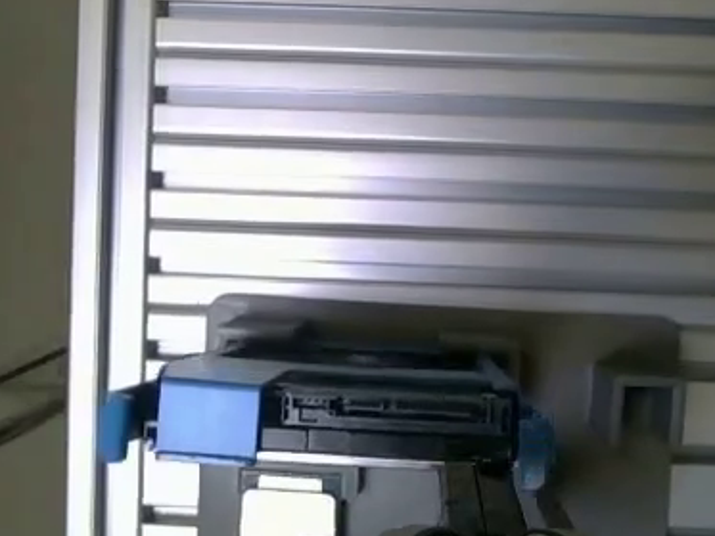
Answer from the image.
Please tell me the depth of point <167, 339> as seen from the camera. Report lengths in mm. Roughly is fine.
roughly 366 millimeters
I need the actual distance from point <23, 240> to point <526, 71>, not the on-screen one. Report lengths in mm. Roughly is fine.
roughly 1037 millimeters
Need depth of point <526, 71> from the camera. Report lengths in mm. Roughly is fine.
roughly 346 millimeters
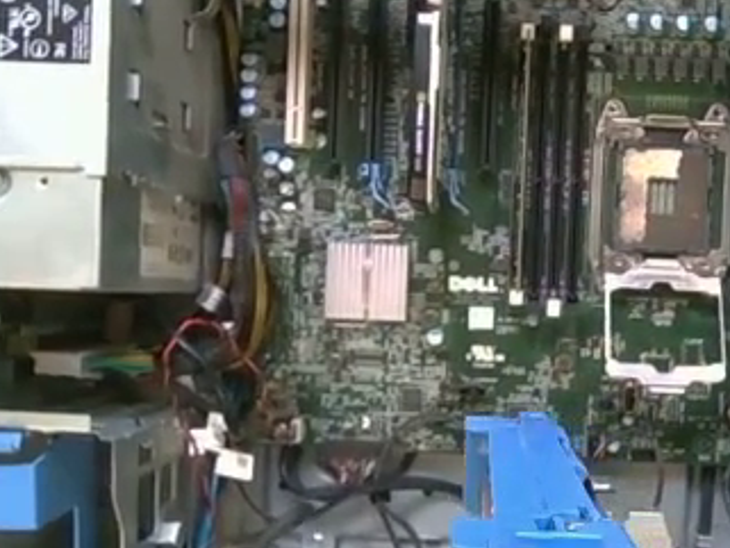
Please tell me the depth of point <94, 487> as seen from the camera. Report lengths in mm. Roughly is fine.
roughly 420 millimeters
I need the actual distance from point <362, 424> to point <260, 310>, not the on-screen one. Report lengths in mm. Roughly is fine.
roughly 101 millimeters
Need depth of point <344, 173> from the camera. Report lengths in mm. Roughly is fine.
roughly 504 millimeters
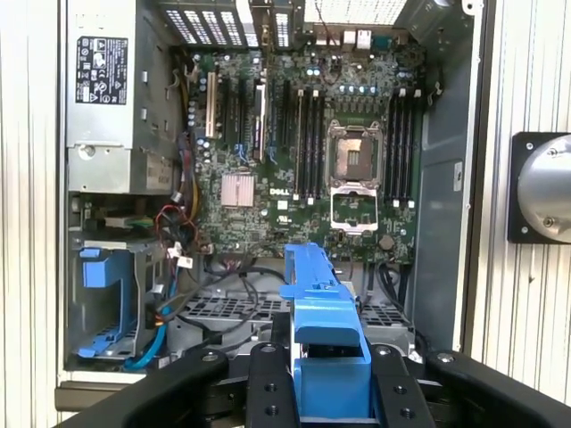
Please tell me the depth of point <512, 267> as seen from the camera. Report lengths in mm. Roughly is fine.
roughly 528 millimeters
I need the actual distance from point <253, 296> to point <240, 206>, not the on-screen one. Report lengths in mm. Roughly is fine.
roughly 131 millimeters
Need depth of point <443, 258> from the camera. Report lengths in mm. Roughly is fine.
roughly 398 millimeters
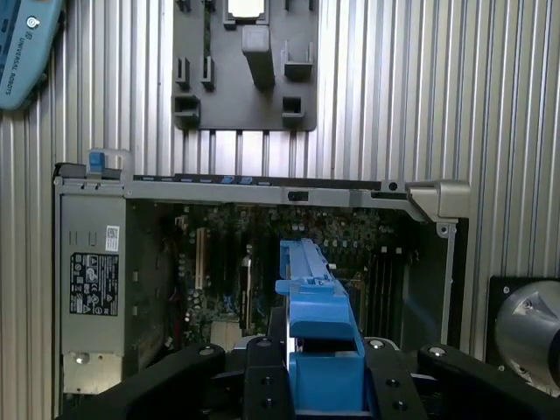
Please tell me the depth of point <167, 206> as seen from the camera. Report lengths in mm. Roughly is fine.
roughly 458 millimeters
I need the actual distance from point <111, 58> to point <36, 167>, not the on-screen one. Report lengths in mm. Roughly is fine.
roughly 196 millimeters
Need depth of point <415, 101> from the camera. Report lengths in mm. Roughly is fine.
roughly 503 millimeters
